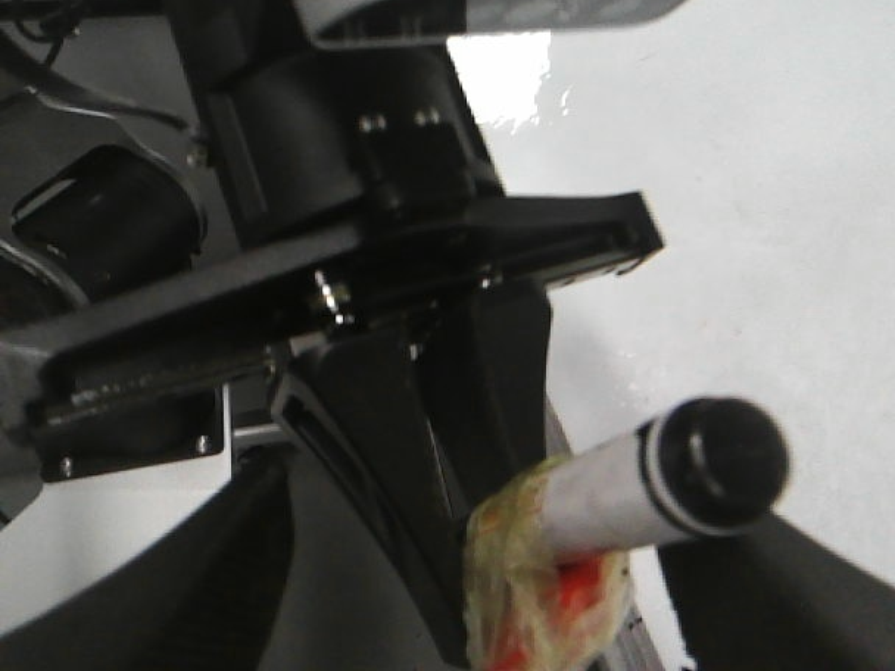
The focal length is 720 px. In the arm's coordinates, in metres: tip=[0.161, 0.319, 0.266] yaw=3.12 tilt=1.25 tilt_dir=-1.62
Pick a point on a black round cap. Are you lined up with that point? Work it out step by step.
Black round cap: pixel (722, 451)
Going straight down, the gripper lands at: (471, 575)
Offset right in the image ≈ 0.022 m
Offset up in the image ≈ -0.021 m (measured in the arm's xy plane; from this camera angle, the point appears above the landing spot)
Image right, in the arm's axes = (cos(yaw), sin(yaw)) = (cos(3.12), sin(3.12)) = (-1.000, 0.022)
Image up, in the arm's axes = (-sin(yaw), cos(yaw)) = (-0.022, -1.000)
Move = offset right × image right + offset up × image up = 0.022 × (-1.000, 0.022) + (-0.021) × (-0.022, -1.000) = (-0.022, 0.021) m
Target = tip + move = (0.161, 0.319) + (-0.022, 0.021) = (0.139, 0.340) m
Length of the move = √((-0.022)² + 0.021²) = 0.030 m
Lined up (within 0.02 m)? 0.030 ≥ 0.02, so no
